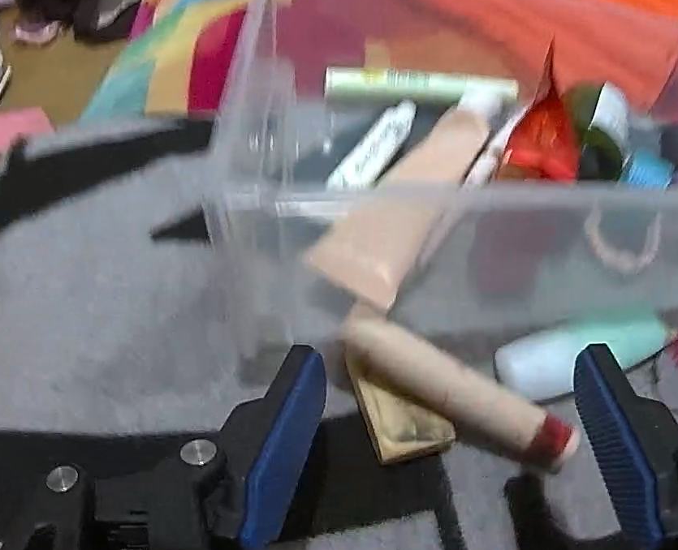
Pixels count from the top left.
Input: Check which of the spot at pixel x=44, y=45 and the spot at pixel x=435, y=131 is farther from the camera.
Output: spot at pixel x=44, y=45
Input: distance from camera to the spot at pixel x=243, y=57? I need it in centimetres. Leave out the unit.
Output: 14.3
Input: Taking the spot at pixel x=343, y=481 as the closer one, how much farther is the spot at pixel x=166, y=175? I need it in centimetres. Leave out the unit.
Output: 6.9
Input: So how far is the spot at pixel x=435, y=131 from the spot at pixel x=166, y=175? I need it in centimetres. Leave out the unit.
Output: 12.6
